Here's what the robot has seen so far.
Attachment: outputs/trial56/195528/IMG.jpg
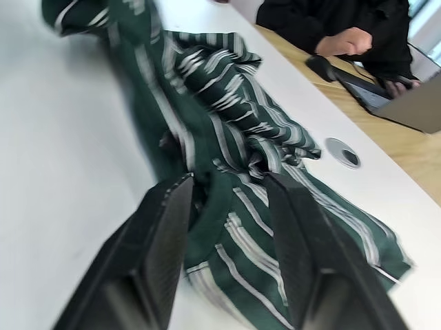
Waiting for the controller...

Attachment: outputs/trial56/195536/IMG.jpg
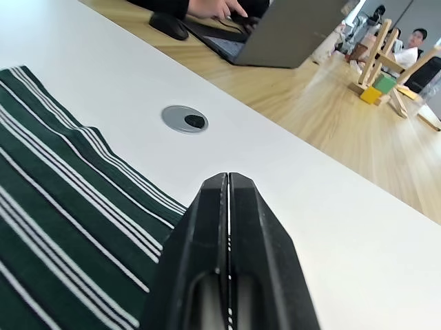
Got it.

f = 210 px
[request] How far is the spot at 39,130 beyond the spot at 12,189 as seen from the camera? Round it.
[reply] approximately 3 cm
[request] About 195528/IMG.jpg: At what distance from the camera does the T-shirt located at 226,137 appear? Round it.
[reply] approximately 20 cm
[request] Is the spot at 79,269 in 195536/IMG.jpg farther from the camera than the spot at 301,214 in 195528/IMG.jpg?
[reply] yes
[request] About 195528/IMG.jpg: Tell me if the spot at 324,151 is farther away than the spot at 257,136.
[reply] yes
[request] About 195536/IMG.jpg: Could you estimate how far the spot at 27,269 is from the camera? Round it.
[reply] approximately 11 cm
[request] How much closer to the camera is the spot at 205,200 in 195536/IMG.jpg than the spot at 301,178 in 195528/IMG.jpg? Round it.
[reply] 15 cm
